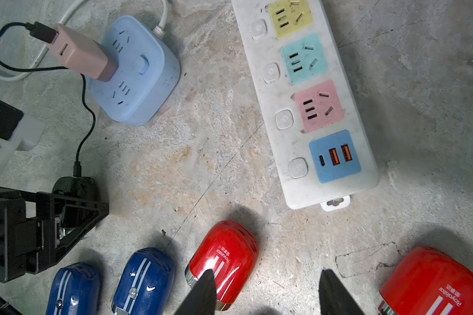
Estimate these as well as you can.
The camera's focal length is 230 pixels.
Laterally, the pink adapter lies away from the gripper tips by 18 cm to the left.
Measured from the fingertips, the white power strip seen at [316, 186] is 11 cm away.
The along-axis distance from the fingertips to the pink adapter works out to 17 cm.
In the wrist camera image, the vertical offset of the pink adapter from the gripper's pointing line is 8 cm up.
